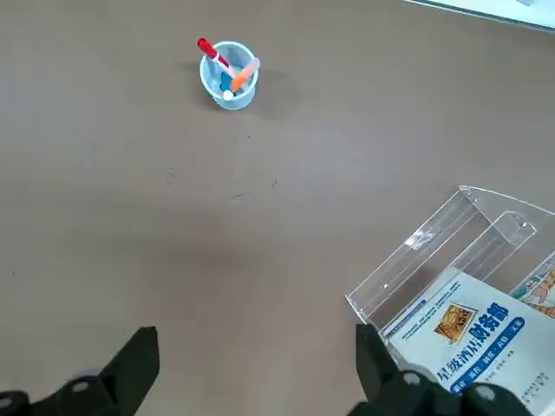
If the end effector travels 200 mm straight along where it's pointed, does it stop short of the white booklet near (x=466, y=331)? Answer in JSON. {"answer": true}
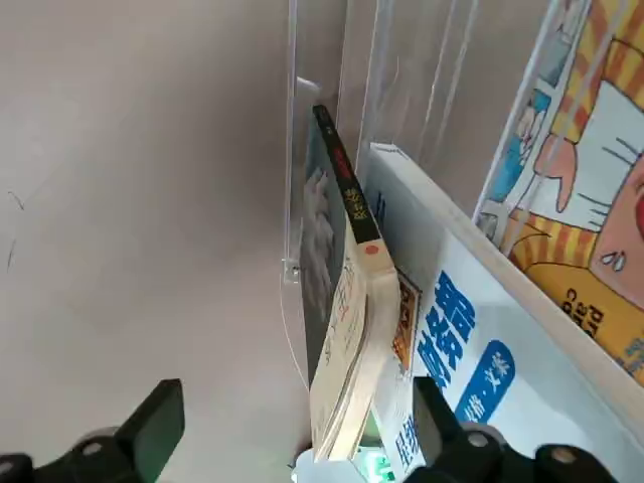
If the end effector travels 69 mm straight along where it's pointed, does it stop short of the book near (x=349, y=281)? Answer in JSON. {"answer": false}
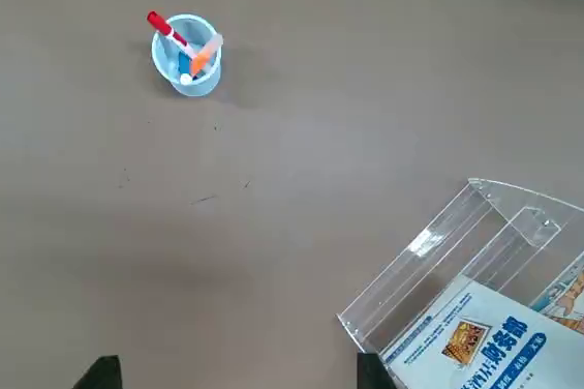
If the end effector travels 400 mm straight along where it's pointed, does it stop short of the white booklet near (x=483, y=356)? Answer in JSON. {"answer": false}
